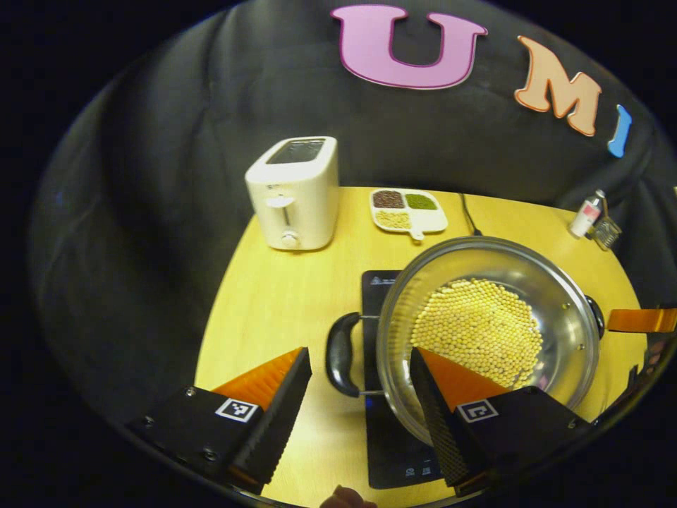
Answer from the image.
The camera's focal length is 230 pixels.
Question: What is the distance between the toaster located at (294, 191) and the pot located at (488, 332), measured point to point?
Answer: About 324 mm.

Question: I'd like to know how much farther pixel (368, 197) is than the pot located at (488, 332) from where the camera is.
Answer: 307 mm more distance.

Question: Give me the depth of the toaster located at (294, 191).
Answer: Approximately 291 mm.

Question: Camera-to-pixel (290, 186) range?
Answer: 284 mm from the camera.

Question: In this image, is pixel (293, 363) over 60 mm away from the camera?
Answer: Yes

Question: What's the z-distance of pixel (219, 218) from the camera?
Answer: Looks like 439 mm.

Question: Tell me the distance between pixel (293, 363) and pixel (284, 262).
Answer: It's about 267 mm.

